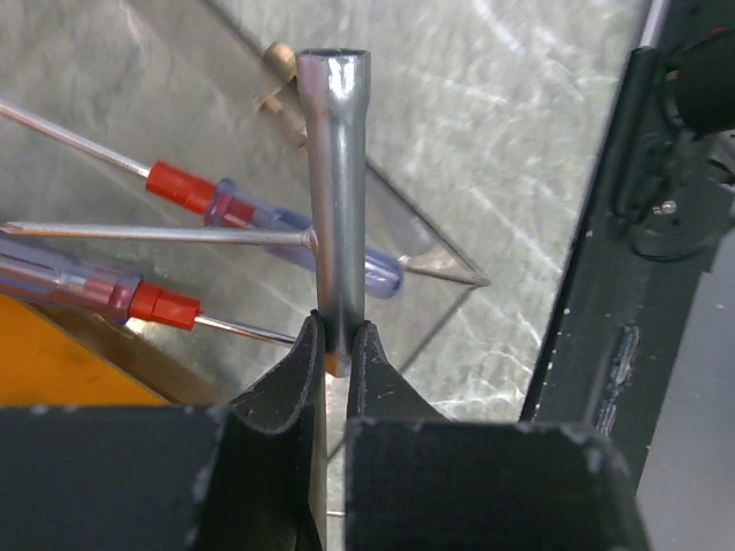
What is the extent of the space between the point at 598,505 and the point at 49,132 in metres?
0.28

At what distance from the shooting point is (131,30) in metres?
0.23

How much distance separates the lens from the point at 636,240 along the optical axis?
327 mm

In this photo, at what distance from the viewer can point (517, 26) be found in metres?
0.29

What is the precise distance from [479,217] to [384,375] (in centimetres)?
22.0

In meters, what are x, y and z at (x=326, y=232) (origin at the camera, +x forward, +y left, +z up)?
(0.125, 0.011, 0.013)

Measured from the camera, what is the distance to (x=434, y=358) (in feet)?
0.98

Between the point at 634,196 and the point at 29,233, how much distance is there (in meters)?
0.35

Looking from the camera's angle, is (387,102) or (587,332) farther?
(587,332)

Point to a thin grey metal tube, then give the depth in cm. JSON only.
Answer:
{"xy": [337, 171], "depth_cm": 11.5}

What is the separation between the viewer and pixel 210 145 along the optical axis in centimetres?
24.5

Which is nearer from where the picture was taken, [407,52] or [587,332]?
[407,52]

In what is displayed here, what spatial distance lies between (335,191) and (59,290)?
10.3 cm

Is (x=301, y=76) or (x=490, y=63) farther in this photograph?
(x=490, y=63)

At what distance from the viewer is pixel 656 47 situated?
312mm

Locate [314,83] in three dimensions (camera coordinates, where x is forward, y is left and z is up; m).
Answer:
(0.105, 0.012, 0.046)

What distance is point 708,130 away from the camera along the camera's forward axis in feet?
1.00

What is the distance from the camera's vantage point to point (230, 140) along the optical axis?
247 millimetres
